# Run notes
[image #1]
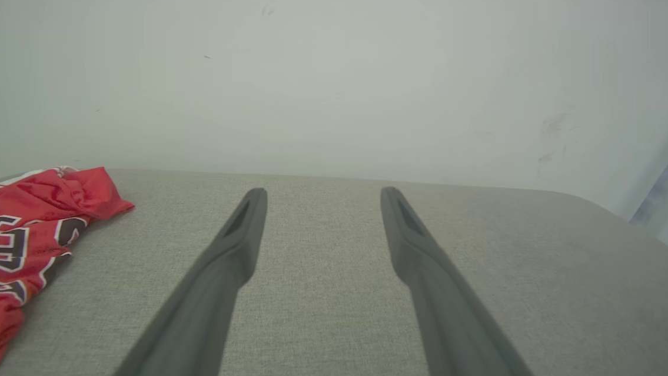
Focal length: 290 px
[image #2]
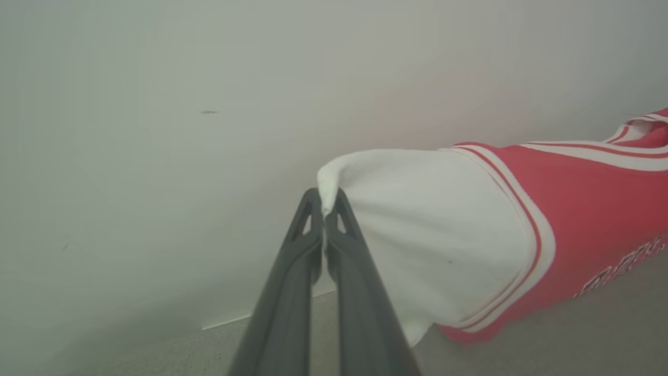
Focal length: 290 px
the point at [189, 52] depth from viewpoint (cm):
22
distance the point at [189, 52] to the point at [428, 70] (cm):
22
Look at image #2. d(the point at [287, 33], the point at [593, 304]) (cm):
36
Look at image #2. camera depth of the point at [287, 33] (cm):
23
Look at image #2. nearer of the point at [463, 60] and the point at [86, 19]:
point at [86, 19]
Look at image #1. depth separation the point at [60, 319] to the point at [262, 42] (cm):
32
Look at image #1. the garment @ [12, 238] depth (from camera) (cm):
23
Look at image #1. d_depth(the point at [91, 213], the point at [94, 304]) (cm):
6
